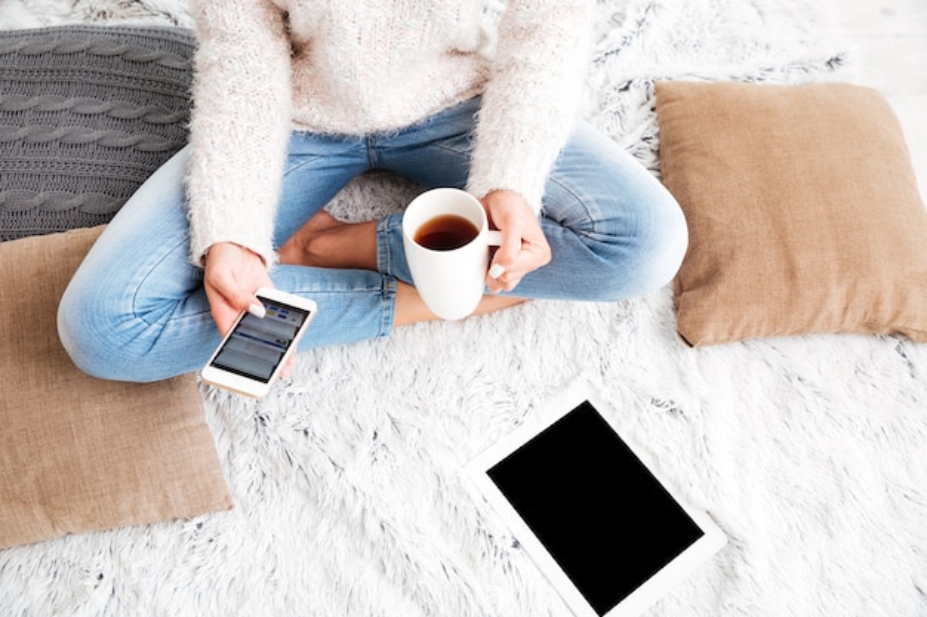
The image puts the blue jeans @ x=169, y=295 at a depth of 1.15 m.
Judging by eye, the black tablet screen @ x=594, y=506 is 1.24 m from the camera.
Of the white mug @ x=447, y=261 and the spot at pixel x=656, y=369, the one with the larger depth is the spot at pixel x=656, y=369.
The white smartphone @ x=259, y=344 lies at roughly 1.07 m from the camera.
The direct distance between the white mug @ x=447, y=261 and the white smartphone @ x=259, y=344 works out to 0.23 m.
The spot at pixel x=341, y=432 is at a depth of 1.28 m.
